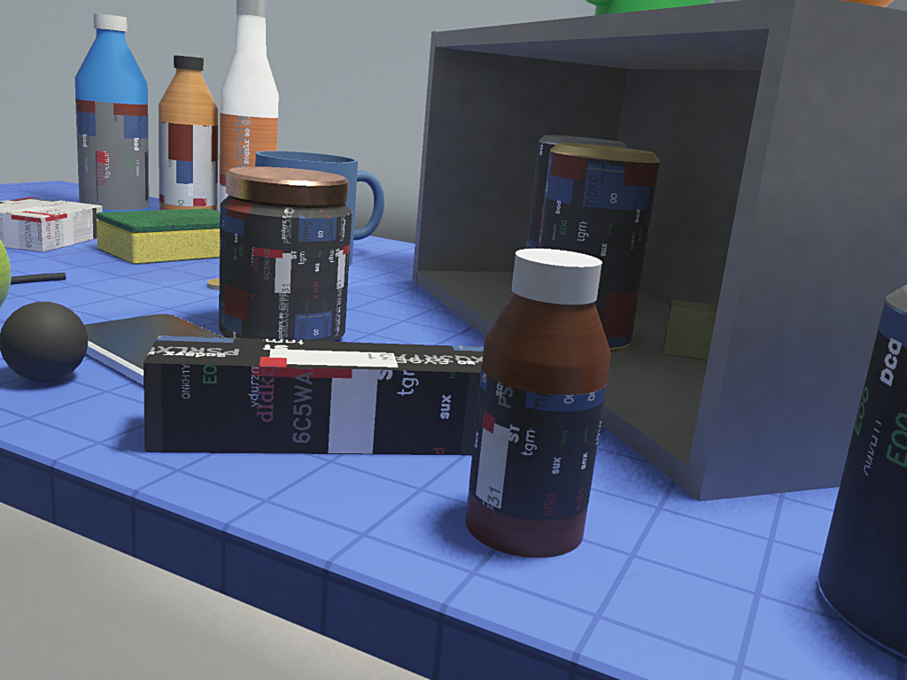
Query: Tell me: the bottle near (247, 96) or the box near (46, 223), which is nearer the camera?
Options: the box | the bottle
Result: the box
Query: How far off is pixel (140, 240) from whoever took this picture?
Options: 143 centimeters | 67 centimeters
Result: 67 centimeters
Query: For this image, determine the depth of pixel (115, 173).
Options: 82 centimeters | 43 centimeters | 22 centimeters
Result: 82 centimeters
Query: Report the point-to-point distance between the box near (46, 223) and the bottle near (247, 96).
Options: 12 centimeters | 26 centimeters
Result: 26 centimeters
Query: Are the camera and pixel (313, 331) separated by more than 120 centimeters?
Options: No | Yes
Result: No
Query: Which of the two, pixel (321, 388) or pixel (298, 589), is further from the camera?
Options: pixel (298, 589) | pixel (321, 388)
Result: pixel (321, 388)
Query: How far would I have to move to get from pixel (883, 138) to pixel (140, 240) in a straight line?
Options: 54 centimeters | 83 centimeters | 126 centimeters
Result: 54 centimeters
